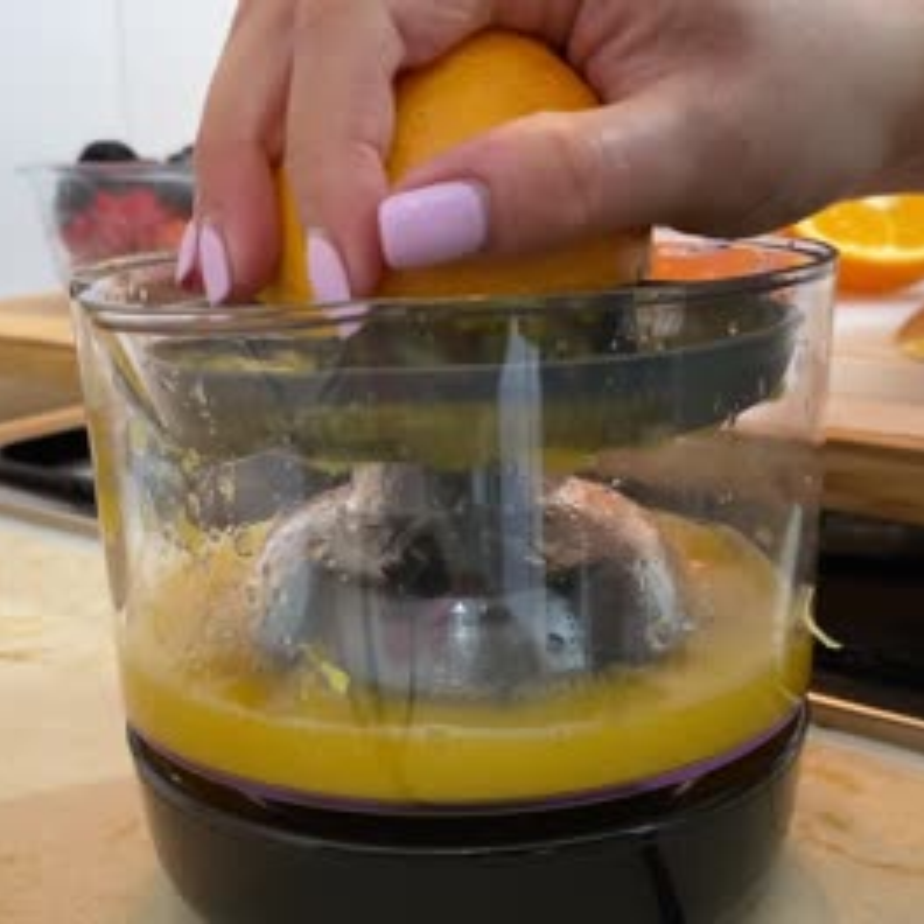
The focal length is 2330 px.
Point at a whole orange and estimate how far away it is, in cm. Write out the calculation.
Position in the image: (456, 120)
Endpoints: (285, 302), (575, 75)
Span in pixels = √((575 − 285)² + (302 − 75)²) = 368 px
Physical span ≈ 7.2 cm
Depth = focal length × physical span ÷ span in pixels = 2330 × 7.2 ÷ 368 = 45.6 cm
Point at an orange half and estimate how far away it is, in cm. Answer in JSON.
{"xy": [904, 236], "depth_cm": 84.6}
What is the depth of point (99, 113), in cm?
96.8
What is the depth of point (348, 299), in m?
0.45
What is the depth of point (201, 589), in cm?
49.4
